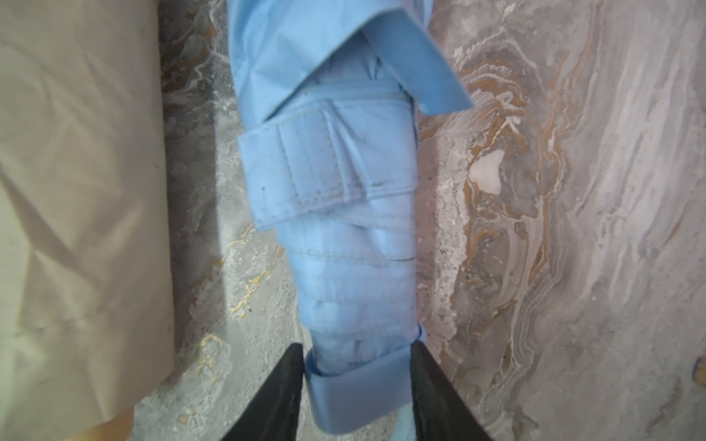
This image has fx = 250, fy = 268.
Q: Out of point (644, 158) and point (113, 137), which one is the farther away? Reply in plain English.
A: Point (644, 158) is further.
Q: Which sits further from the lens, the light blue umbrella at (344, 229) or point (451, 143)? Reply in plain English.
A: The farther one is point (451, 143).
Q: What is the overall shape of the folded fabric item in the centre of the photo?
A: Long and narrow, tapering towards the bottom
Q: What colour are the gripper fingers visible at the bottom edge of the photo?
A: Black
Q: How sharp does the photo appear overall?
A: The photo appears somewhat soft and slightly blurred overall.
